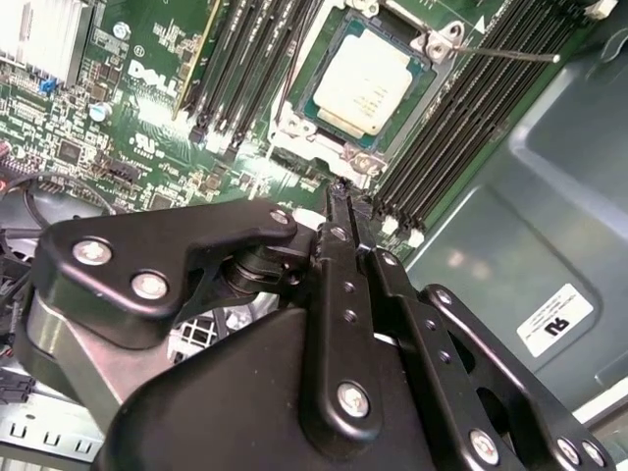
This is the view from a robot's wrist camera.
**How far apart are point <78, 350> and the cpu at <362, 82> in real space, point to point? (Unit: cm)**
18.2 cm

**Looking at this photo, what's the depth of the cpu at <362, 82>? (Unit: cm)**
20.3 cm

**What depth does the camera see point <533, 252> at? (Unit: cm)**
17.9 cm

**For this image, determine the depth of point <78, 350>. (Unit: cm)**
6.4 cm

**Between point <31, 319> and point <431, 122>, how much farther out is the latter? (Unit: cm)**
15.0 cm

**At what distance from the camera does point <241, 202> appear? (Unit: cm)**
11.2 cm

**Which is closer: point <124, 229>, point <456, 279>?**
Point <124, 229>

